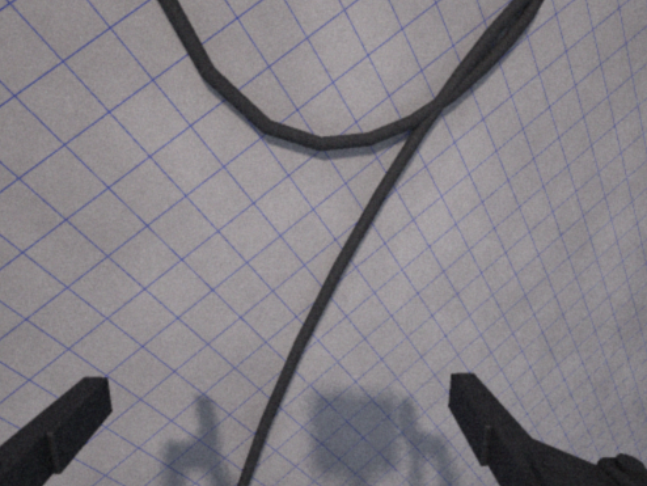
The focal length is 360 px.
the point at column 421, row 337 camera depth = 8.8 in
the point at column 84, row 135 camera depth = 5.4 in
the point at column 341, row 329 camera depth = 8.0 in
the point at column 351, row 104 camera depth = 6.6 in
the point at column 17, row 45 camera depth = 4.9 in
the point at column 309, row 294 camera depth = 7.5 in
